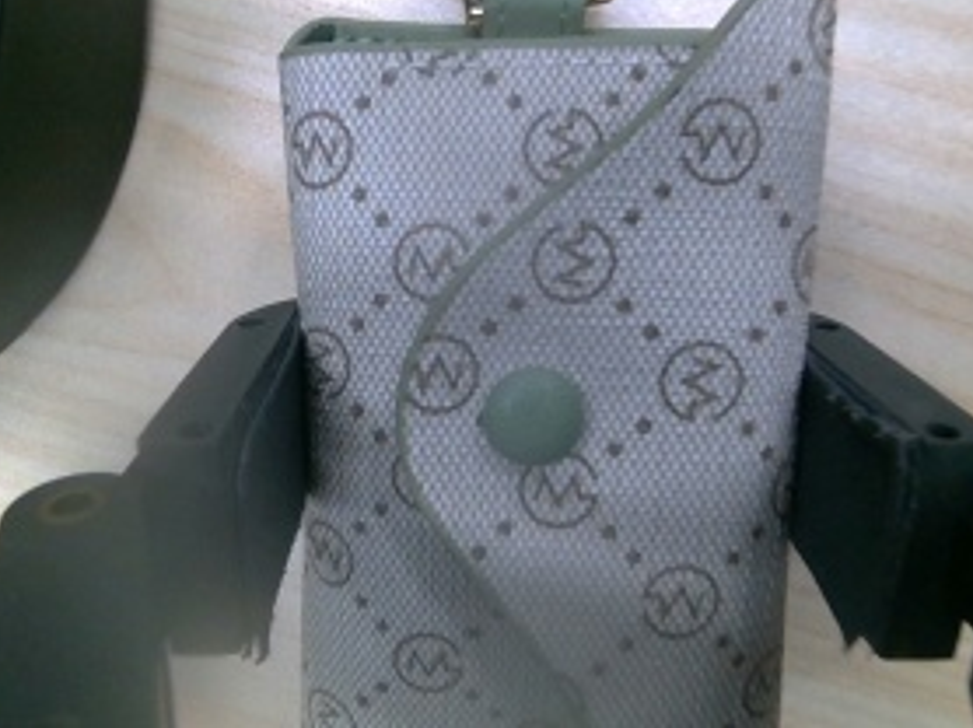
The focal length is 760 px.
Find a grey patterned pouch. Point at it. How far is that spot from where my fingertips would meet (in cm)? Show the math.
Where the fingertips would meet: at (521, 351), depth ~ 11.2 cm
Grey patterned pouch: at (558, 187), depth ~ 6.7 cm
Ahead = object depth - fingertip depth = 6.7 - 11.2 = -4.5 cm
Right of the fingertips ~ 0.0 cm
Down from the fingertips ~ -1.7 cm
Total distance = sqrt(ahead**2 + right**2 + down**2) = sqrt((-4.5)**2 + 0.0**2 + (-1.7)**2) = 4.8 cm
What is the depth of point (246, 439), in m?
0.068
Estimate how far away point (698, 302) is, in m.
0.067
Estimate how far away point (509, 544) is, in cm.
7.1
